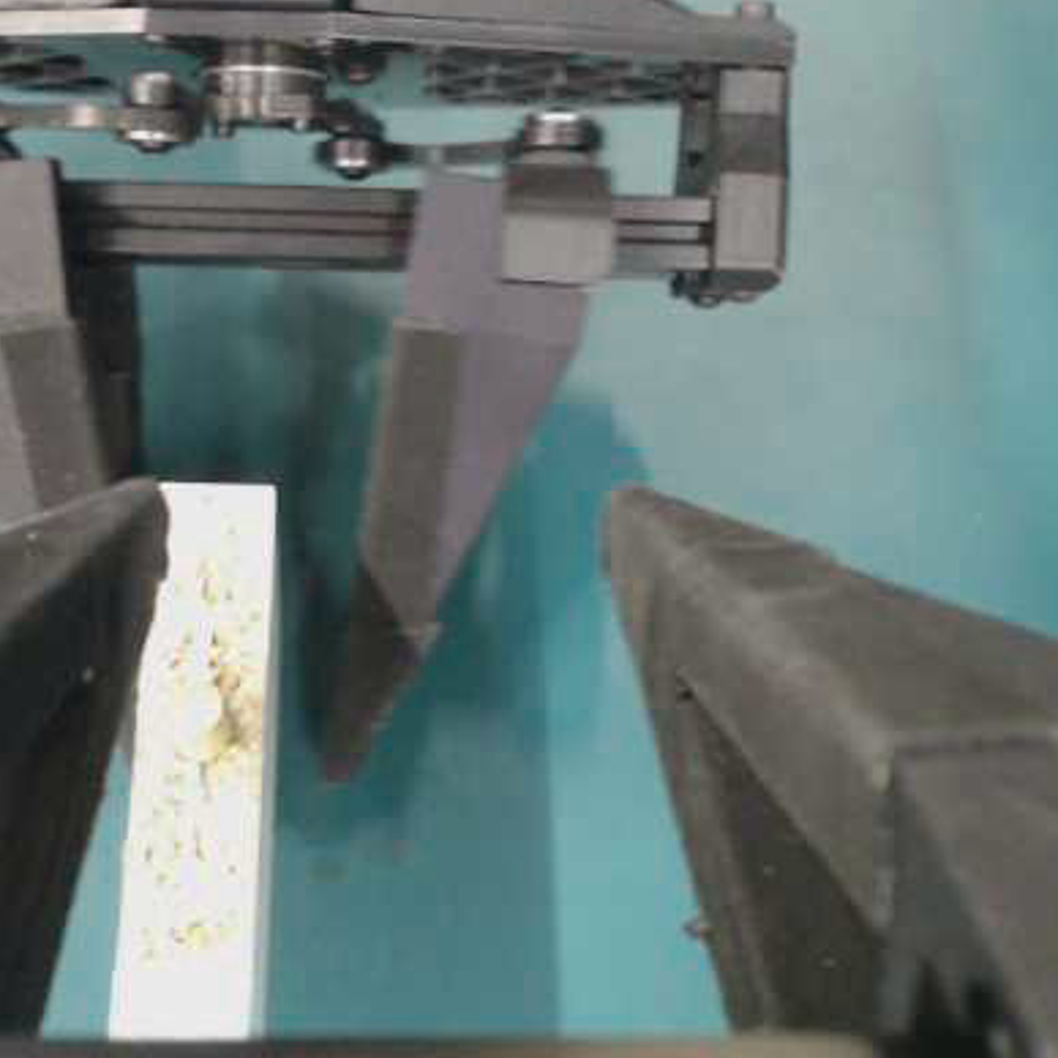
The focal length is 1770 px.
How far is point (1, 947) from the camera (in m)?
0.12
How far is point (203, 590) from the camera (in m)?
0.23
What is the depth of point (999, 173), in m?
0.34
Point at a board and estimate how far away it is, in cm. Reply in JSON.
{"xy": [205, 748], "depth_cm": 21.7}
